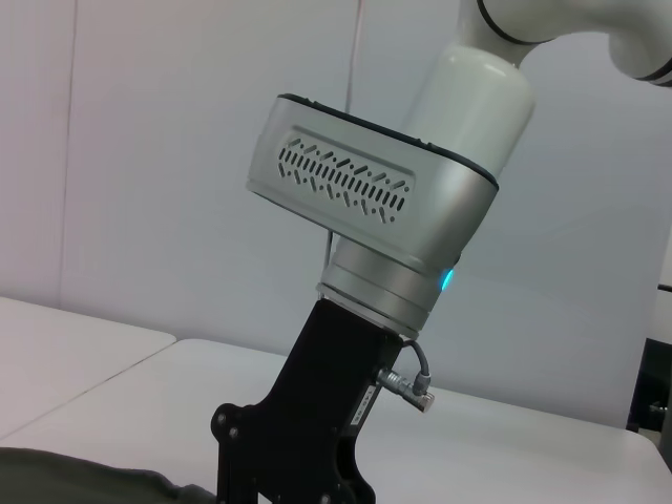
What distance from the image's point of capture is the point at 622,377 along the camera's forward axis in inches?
30.53

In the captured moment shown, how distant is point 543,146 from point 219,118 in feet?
1.313

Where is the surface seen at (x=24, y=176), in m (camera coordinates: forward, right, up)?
(0.900, -0.424, 0.111)

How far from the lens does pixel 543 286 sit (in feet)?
2.542

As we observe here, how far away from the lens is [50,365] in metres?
0.717

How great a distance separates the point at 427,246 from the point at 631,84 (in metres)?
0.549

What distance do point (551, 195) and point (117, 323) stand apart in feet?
1.946

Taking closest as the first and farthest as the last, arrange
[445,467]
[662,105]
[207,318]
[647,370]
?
[445,467] → [662,105] → [207,318] → [647,370]

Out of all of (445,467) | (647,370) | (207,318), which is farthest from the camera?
(647,370)

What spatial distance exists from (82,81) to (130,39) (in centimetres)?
8.9

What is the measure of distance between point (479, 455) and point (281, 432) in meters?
0.353

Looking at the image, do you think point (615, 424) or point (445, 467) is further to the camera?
point (615, 424)

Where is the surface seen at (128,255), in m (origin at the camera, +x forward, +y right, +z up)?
(0.884, -0.276, 0.001)

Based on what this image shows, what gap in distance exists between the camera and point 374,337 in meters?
0.322

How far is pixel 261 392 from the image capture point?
0.713 m

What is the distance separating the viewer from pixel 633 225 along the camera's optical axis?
0.746 m

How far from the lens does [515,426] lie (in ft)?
2.352

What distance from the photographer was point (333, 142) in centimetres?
31.5

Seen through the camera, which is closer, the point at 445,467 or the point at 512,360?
the point at 445,467

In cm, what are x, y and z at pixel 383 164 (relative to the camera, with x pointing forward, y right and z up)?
(30.5, 2.6, 4.4)

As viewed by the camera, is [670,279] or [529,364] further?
[670,279]

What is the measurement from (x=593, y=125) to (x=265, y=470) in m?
0.579

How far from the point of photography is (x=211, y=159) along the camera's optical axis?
2.743ft
